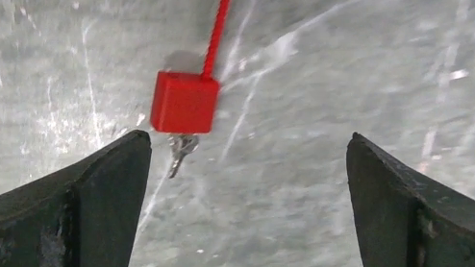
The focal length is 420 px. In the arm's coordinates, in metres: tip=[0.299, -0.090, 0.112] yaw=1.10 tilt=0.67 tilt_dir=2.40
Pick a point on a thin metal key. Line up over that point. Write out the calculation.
Thin metal key: at (183, 141)
Where the gripper would land: (220, 78)
Gap right in the image ≈ -0.024 m
Gap up in the image ≈ -0.039 m
Image right, in the arm's axes = (cos(yaw), sin(yaw)) = (cos(1.10), sin(1.10)) = (0.454, 0.891)
Image up, in the arm's axes = (-sin(yaw), cos(yaw)) = (-0.891, 0.454)
Move = gap right × image right + gap up × image up = -0.024 × (0.454, 0.891) + (-0.039) × (-0.891, 0.454) = (0.024, -0.039) m
Target = tip + move = (0.299, -0.090) + (0.024, -0.039) = (0.323, -0.129) m
Distance to move = √(0.024² + (-0.039)²) = 0.046 m
Lined up already (within 0.02 m)? 0.046 ≥ 0.02, so no
